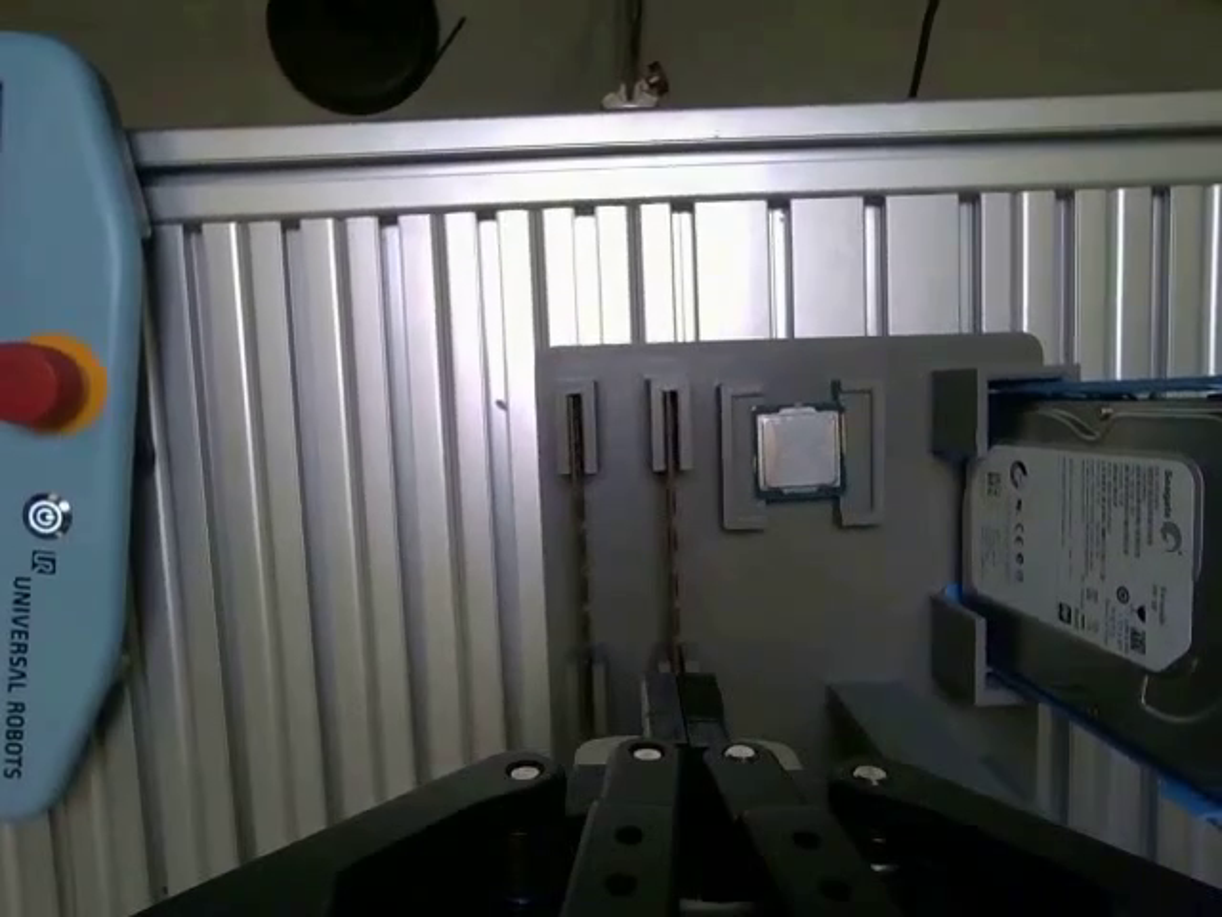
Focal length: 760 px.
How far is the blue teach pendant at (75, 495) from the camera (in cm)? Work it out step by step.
True size ≈ 26.9 cm
Edge pixels: (75, 52), (75, 768)
Size in pixels = 768 - 52 = 716 px
Distance = focal length * true size / size in pixels = 760 * 26.9 / 716 = 28.6 cm
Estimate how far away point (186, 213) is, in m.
0.302
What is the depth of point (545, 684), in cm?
31.9
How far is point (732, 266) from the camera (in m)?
0.308
